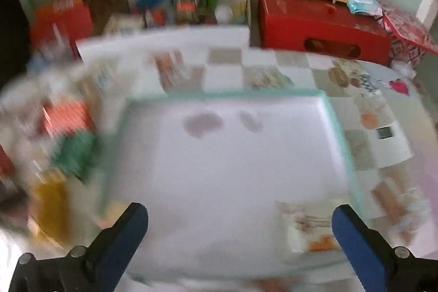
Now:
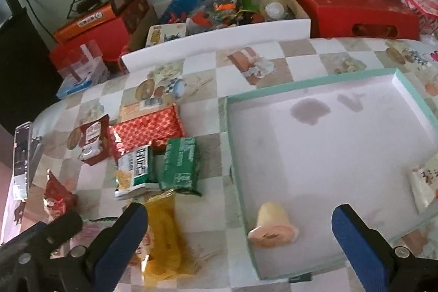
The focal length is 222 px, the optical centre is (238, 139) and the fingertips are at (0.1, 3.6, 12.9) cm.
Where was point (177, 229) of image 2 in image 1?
[63, 205]
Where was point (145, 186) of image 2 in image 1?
[54, 167]
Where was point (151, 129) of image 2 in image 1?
[69, 118]
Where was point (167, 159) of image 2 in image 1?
[70, 147]
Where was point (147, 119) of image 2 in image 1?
[68, 109]
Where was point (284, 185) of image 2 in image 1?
[149, 192]
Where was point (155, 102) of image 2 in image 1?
[81, 95]
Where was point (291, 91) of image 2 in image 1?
[189, 101]
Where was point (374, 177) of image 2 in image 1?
[240, 207]
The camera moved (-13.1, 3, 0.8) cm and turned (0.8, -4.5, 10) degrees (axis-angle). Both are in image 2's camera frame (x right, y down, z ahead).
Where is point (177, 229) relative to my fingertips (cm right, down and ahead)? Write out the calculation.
Match in image 1: (63, 205)
Lens distortion: too large to triangulate
Depth by eye ≈ 23.6 cm
Right of the camera ≈ -7.0 cm
Down from the camera ≈ 10.5 cm
From the fingertips = (right, down, depth) − fingertips = (-7.0, 10.5, 23.6) − (0.1, 3.6, 12.9) = (-7.1, 6.9, 10.7) cm
Would the fingertips close on that exact spot? no
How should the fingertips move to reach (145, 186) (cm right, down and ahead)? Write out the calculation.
Match in image 1: (54, 167)
Lens distortion: too large to triangulate
Depth by eye ≈ 24.9 cm
Right of the camera ≈ -11.2 cm
Down from the camera ≈ 5.7 cm
From the fingertips = (right, down, depth) − fingertips = (-11.2, 5.7, 24.9) − (0.1, 3.6, 12.9) = (-11.3, 2.1, 12.0) cm
Would the fingertips close on that exact spot? no
